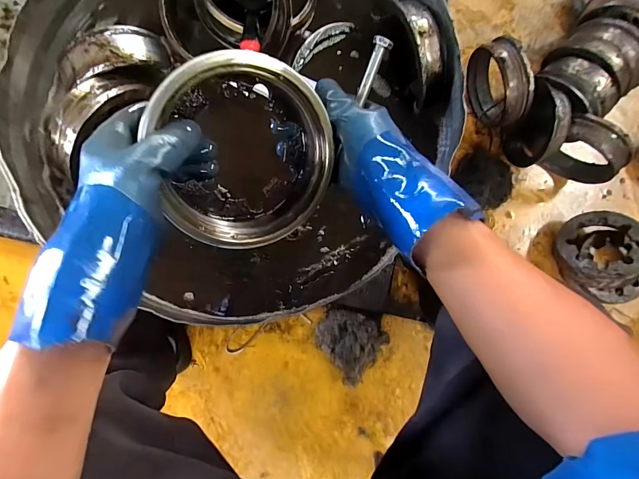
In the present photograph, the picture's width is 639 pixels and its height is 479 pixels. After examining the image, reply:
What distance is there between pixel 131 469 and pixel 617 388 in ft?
1.312

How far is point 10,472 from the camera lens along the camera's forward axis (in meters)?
0.235

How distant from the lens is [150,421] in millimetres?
410

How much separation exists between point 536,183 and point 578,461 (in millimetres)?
783

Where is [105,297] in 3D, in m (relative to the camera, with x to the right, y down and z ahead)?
(-0.146, 0.040, 0.241)

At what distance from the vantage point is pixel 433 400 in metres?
0.411

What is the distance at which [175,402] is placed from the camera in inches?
30.94

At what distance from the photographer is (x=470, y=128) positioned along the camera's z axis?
2.829ft

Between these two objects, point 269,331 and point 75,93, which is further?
point 269,331

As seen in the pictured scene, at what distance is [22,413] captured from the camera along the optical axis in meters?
0.239

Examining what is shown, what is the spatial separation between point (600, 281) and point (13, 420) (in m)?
0.973

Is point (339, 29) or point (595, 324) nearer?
point (595, 324)

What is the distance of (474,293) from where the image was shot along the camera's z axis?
278mm

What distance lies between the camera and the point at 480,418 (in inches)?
13.86

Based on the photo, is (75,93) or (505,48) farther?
(505,48)

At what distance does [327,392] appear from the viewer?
80.0 cm

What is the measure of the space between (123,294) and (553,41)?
108.5 cm

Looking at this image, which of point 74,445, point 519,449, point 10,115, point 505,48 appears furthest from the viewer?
point 505,48

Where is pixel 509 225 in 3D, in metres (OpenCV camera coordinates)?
(0.467, -0.035, 0.870)

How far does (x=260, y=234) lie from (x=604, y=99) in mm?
790

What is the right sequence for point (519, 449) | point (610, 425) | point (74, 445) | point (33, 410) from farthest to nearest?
1. point (519, 449)
2. point (74, 445)
3. point (33, 410)
4. point (610, 425)

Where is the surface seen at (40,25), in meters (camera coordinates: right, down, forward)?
(-0.367, -0.282, 0.465)

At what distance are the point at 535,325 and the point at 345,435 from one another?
660 mm
